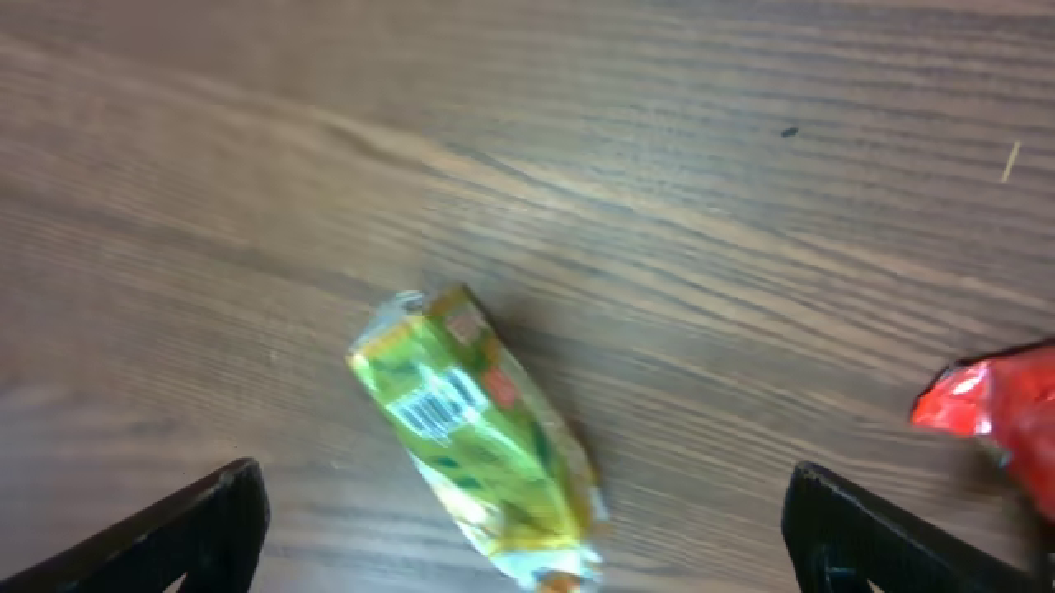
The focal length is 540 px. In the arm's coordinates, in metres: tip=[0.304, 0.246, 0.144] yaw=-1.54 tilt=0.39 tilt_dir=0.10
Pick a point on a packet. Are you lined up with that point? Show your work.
Packet: pixel (478, 432)
Where the gripper would land: (534, 355)
Gap right in the picture: about -0.020 m
Gap up in the picture: about -0.019 m
Picture right, in the arm's axes = (cos(yaw), sin(yaw)) = (cos(-1.54), sin(-1.54)) = (0.031, -1.000)
Picture up, in the arm's axes = (-sin(yaw), cos(yaw)) = (1.000, 0.031)
Move = gap right * picture right + gap up * picture up = -0.020 * (0.031, -1.000) + (-0.019) * (1.000, 0.031) = (-0.020, 0.019) m
New position = tip + move = (0.304, 0.246) + (-0.020, 0.019) = (0.284, 0.265) m
Distance to move = sqrt((-0.020)^2 + 0.019^2) = 0.028 m
Lined up (within 0.02 m)? 0.028 >= 0.02, so no
